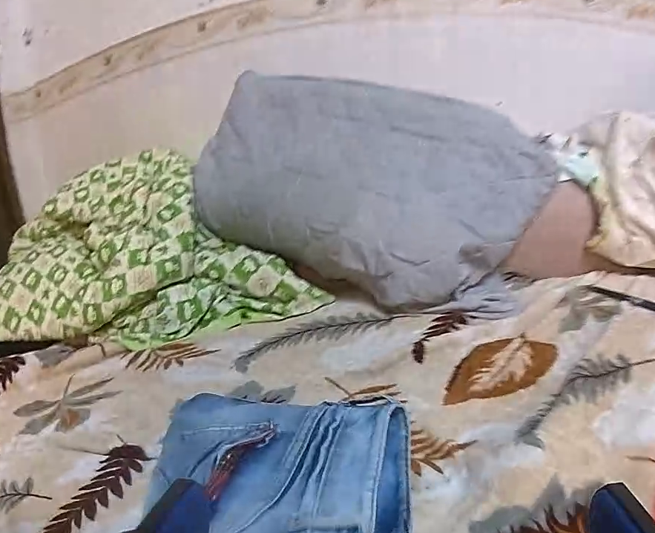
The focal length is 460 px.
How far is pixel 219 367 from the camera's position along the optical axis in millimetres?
591

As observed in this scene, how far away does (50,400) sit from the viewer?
554 mm

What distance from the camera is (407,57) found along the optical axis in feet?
3.09

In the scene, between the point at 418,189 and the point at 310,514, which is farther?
the point at 418,189

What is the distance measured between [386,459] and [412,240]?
360mm

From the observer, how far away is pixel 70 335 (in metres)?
0.68

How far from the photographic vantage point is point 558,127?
3.030 feet

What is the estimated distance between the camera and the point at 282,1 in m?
0.95

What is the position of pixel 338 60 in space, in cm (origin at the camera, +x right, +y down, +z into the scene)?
(1.1, -47.5, 97.6)

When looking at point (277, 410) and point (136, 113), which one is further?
point (136, 113)

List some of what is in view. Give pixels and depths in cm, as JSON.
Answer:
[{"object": "pants", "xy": [299, 493], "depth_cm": 29.8}]

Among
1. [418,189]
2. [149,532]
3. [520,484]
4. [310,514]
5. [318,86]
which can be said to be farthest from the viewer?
[318,86]

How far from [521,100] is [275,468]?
3.053ft

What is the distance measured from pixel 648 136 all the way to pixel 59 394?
41.46 inches

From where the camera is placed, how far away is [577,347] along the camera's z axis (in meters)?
0.52

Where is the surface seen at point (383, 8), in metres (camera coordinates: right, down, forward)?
(0.101, -0.590, 0.913)

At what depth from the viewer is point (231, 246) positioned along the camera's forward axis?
2.534 feet

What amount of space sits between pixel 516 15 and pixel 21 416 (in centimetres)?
118.7
